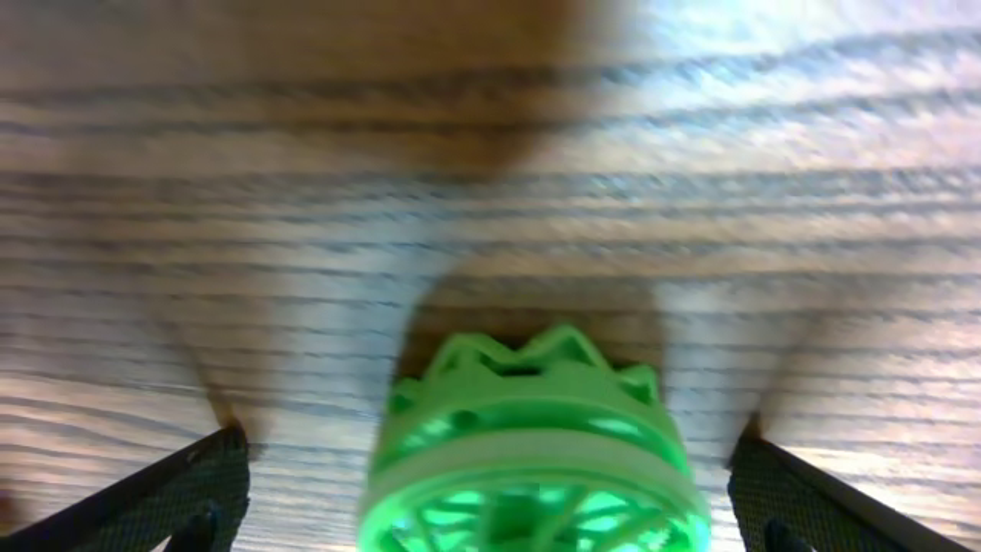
Quick sanity check: is the green toy seen at (535, 446) closer than 2 cm to the end effector tips?

nope

